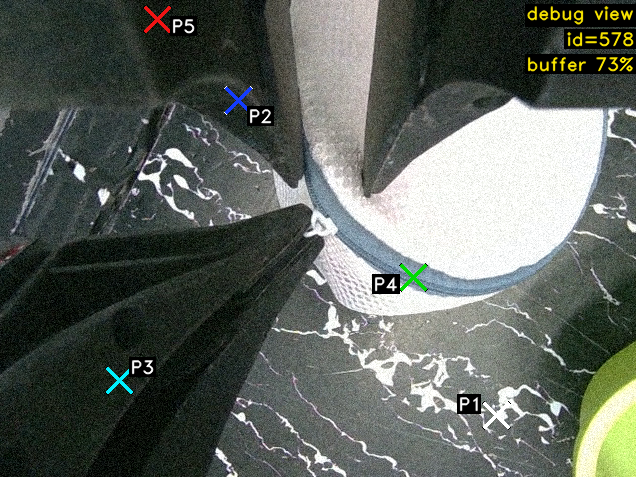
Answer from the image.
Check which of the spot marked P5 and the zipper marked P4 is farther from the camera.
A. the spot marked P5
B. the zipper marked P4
B. the zipper marked P4
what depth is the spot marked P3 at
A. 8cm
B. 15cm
A. 8cm
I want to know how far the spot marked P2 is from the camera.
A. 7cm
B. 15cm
A. 7cm
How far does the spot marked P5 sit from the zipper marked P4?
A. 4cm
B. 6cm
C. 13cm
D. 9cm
C. 13cm
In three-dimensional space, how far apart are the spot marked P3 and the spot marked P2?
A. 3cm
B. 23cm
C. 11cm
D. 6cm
D. 6cm
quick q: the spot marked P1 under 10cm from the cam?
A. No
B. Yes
A. No
